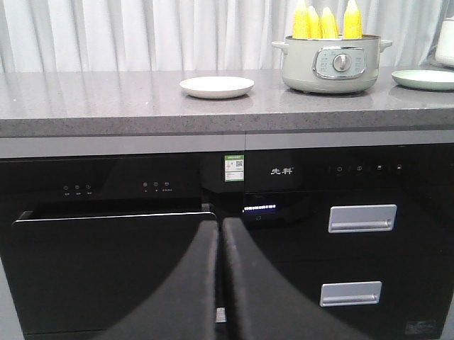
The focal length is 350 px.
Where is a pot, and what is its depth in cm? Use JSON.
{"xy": [339, 65], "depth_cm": 81.2}
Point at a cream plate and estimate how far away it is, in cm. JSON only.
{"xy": [221, 91], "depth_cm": 83.5}
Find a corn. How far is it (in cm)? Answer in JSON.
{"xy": [352, 17], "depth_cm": 91.9}
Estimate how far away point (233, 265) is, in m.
0.09
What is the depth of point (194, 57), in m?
1.31
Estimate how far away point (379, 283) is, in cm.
95.0
